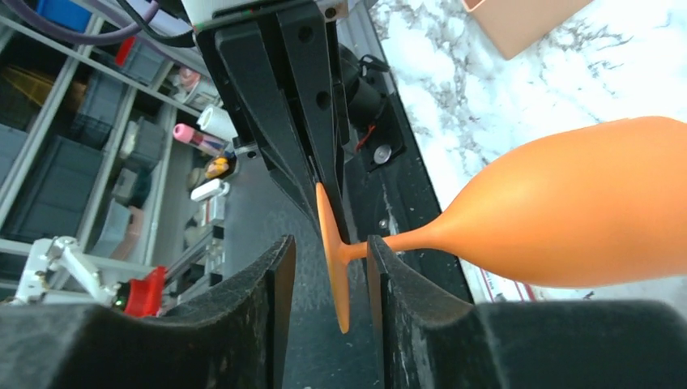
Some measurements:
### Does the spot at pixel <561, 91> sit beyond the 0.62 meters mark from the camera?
no

